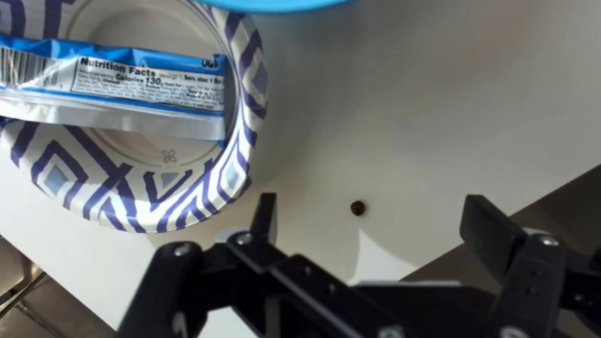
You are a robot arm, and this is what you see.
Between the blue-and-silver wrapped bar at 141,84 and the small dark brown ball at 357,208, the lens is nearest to the blue-and-silver wrapped bar.
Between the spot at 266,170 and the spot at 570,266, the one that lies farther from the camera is the spot at 266,170.
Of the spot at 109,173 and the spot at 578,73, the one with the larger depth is the spot at 109,173.
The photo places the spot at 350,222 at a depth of 0.21 meters.
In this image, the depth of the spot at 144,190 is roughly 0.20 meters.
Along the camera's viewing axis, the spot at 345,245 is 0.22 meters out.
